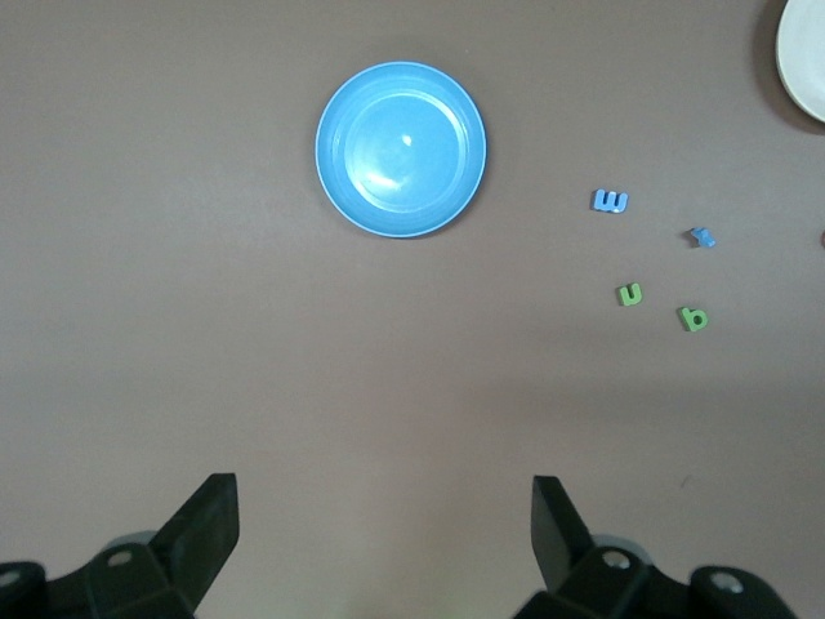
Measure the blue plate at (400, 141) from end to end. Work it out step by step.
Physical size: about 19.8 cm
Endpoints: (400, 62), (400, 236)
Size in the image = 236 - 62 = 174 px
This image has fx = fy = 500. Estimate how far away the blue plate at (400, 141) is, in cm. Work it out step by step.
Distance from the camera = focal length * physical size / size in the image = 500 * 19.8 / 174 = 56.9 cm
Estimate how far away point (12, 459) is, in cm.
66.9
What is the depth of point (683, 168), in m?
0.591
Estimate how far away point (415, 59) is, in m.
0.588
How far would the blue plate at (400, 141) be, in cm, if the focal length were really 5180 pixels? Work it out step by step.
Distance from the camera = focal length * physical size / size in the image = 5180 * 19.8 / 174 = 589.4 cm
